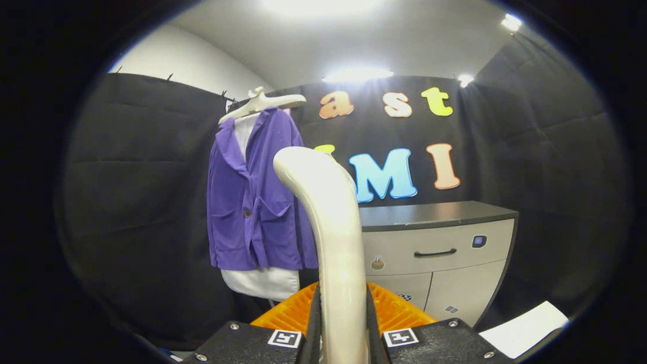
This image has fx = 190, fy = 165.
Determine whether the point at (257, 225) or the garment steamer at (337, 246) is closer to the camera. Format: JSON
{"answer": "garment steamer at (337, 246)"}
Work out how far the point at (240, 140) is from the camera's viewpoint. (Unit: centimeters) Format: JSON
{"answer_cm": 62.8}
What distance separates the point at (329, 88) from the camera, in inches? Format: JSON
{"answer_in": 47.6}
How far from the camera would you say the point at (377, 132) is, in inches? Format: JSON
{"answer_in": 41.9}
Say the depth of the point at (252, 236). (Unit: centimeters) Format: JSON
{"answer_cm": 49.0}
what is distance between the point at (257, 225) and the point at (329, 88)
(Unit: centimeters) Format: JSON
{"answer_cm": 115.5}
